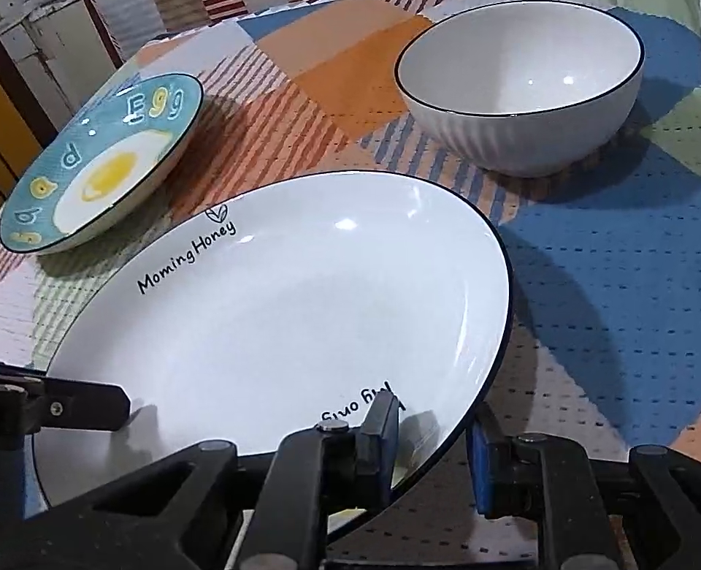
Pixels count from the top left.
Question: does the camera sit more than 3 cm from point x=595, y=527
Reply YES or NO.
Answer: YES

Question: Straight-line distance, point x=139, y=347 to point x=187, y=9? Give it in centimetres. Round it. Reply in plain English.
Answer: A string stretched from point x=139, y=347 to point x=187, y=9 would measure 140 cm.

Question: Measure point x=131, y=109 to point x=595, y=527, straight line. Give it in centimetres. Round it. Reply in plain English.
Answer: Straight-line distance, point x=131, y=109 to point x=595, y=527: 47 cm.

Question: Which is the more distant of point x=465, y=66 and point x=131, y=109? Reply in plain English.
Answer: Between point x=465, y=66 and point x=131, y=109, the greater distance from the camera belongs to point x=131, y=109.

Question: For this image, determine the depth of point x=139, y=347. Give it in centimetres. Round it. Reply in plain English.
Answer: The scene depth at point x=139, y=347 is 22 cm.

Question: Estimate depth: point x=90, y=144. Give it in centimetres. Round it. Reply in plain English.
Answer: The distance from the camera to point x=90, y=144 is 43 cm.

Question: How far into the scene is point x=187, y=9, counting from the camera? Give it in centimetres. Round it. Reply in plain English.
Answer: The camera sees point x=187, y=9 at a depth of 133 cm.

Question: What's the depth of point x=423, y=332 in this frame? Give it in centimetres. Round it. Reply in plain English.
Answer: The distance from the camera to point x=423, y=332 is 18 cm.

